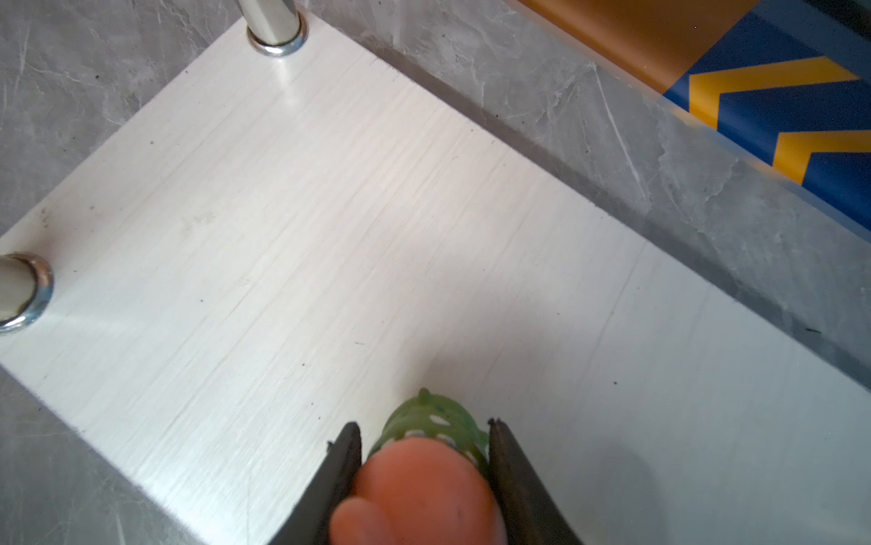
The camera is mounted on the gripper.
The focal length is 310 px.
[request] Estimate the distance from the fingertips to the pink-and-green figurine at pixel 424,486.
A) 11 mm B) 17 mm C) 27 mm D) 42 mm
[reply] C) 27 mm
